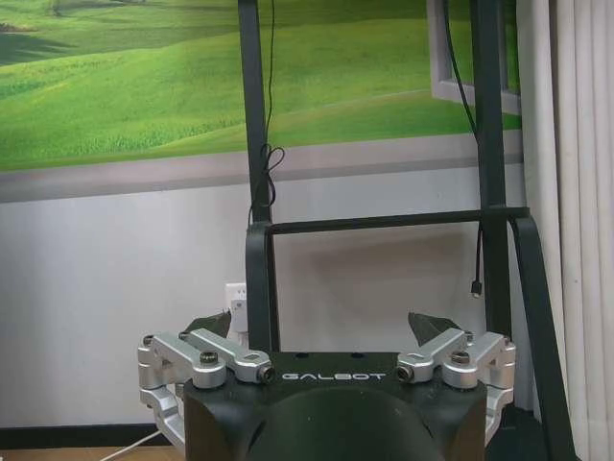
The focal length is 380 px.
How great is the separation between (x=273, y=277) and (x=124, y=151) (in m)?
0.531

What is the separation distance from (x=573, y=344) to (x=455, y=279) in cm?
27.5

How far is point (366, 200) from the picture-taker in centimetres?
95.3

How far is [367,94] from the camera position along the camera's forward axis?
93.8cm

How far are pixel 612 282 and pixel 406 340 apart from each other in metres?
0.460

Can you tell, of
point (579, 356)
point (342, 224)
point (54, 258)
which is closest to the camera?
point (342, 224)

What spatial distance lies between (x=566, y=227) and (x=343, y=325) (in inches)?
21.66

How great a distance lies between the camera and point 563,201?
78.9 cm

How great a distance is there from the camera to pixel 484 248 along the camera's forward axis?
845 mm

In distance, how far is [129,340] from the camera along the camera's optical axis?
1.008 meters

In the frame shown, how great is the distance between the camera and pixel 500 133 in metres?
0.814

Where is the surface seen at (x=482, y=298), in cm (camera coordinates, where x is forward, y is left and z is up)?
(94.8, -45.6, -16.3)

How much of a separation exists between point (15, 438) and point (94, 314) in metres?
0.419

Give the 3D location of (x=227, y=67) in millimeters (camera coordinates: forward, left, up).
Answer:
(955, 192, 426)

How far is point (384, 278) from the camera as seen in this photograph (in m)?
0.960

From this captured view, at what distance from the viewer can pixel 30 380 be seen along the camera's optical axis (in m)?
1.031

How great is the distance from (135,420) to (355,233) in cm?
78.4

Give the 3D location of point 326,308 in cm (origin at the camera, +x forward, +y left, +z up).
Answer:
(97.3, -6.2, -19.4)

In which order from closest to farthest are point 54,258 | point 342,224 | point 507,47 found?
point 342,224, point 507,47, point 54,258

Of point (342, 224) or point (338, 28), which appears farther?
point (338, 28)

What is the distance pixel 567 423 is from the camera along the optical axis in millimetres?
649

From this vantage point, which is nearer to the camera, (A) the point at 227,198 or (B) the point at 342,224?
(B) the point at 342,224

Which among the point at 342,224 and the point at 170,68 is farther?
the point at 170,68
